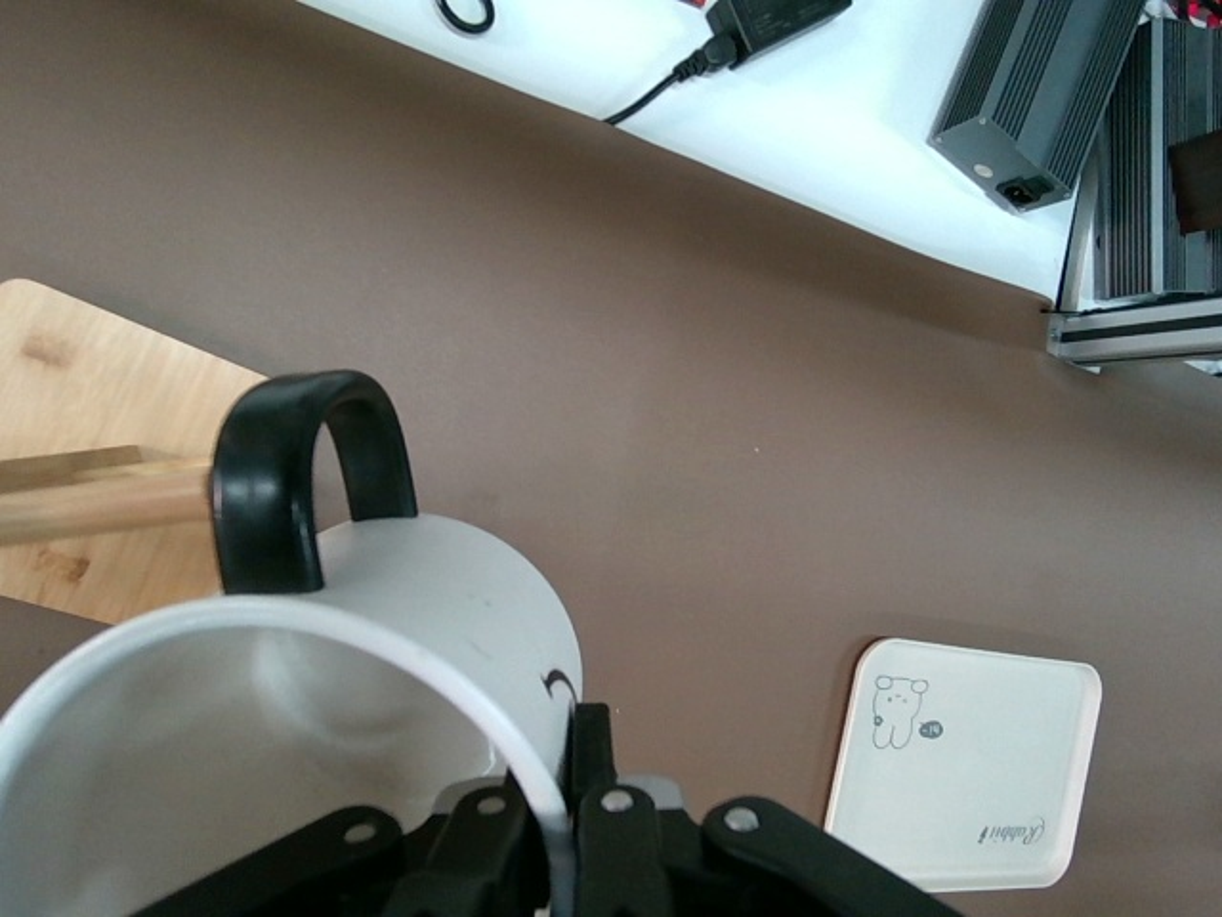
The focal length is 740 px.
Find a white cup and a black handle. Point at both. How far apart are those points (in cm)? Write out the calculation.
White cup: pixel (222, 721), depth ≈ 16.4 cm
Black handle: pixel (264, 444), depth ≈ 10.9 cm
Difference across the image ≈ 7.0 cm
Depth difference = 16.4 − 10.9 = 5.5 cm
Total distance = √(difference across the image² + depth difference²) = √(7.0² + 5.5²) = 8.9 cm
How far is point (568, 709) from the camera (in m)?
0.141
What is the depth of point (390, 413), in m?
0.144
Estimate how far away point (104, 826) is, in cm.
13.2
